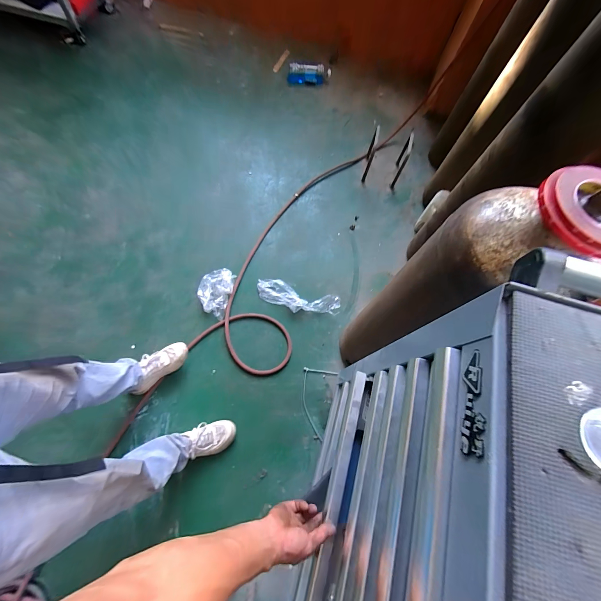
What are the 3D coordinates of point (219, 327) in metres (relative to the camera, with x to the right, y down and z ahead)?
(-0.379, 0.128, 1.278)

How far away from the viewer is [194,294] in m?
1.339

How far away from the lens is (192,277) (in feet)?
4.529

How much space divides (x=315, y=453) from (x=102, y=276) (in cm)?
132.2

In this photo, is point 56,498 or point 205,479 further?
point 205,479

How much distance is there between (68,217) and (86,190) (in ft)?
0.608

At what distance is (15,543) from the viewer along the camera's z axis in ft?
1.348

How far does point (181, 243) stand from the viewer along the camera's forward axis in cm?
146.1

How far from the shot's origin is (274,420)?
1.153 m

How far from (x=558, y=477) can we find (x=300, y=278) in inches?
49.43

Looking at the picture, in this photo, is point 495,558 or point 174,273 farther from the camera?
point 174,273

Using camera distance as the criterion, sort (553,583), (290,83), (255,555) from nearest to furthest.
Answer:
(553,583) → (255,555) → (290,83)

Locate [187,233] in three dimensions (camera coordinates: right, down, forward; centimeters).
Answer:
(-62.0, -36.8, 149.7)

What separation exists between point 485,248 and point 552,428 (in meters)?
0.281

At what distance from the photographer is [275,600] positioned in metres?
0.896

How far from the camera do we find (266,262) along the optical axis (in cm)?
147.5

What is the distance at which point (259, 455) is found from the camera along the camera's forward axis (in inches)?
43.67

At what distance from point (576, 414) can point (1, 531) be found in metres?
0.737

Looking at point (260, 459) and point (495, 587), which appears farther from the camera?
point (260, 459)

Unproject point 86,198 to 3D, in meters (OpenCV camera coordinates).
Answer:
(-1.209, -0.578, 1.542)

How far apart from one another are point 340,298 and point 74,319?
124.6 cm

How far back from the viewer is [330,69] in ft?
7.045

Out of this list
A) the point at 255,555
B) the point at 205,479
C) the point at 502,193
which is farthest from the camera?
the point at 205,479
